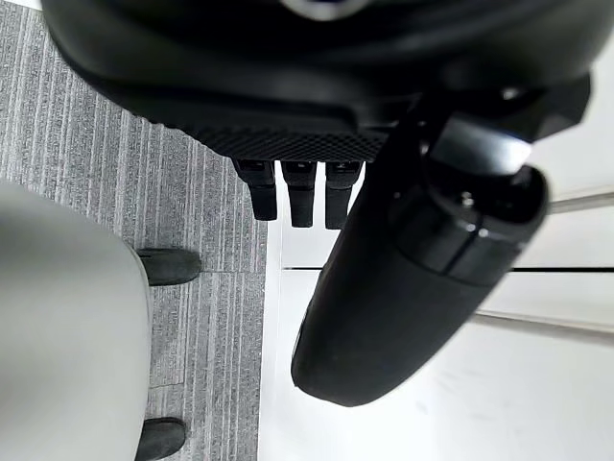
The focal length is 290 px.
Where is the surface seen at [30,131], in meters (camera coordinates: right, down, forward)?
(-0.477, -0.187, 0.460)

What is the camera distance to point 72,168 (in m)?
0.484

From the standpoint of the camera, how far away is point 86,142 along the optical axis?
495mm

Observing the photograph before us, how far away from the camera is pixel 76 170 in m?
0.486

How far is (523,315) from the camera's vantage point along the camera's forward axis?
0.169 meters

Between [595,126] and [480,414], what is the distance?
18.1 cm

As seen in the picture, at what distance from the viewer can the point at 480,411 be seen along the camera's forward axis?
0.191 m

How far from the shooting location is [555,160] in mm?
158

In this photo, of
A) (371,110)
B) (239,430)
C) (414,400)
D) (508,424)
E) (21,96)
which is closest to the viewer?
(371,110)

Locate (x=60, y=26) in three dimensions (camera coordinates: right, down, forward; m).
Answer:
(-0.039, -0.032, 0.041)

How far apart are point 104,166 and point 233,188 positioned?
0.731 ft

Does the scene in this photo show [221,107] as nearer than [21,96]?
Yes

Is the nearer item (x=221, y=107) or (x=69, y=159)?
(x=221, y=107)

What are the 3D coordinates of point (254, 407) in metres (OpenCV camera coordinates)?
(-0.141, 0.343, 0.607)

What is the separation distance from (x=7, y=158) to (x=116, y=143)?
15.7 centimetres

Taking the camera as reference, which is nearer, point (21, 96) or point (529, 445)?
point (529, 445)

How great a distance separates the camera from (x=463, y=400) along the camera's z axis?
201mm

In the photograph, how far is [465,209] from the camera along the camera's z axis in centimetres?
3.9

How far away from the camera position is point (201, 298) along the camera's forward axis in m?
0.568

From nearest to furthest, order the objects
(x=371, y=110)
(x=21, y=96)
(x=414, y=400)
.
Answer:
1. (x=371, y=110)
2. (x=414, y=400)
3. (x=21, y=96)

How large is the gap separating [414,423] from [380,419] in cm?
4.7
